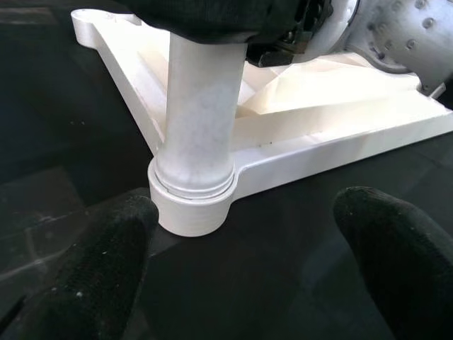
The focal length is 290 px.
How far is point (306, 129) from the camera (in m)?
0.267
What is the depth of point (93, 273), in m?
0.061
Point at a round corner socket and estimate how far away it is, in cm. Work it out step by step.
Pixel: (186, 217)
Endpoints: (151, 193), (227, 211)
Size in the image = √((227 − 151)² + (211 − 193)²) = 78 px
Actual size ≈ 5.0 cm
Depth = focal length × actual size ÷ size in the image = 290 × 5.0 ÷ 78 = 18.6 cm
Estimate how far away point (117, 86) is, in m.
0.302
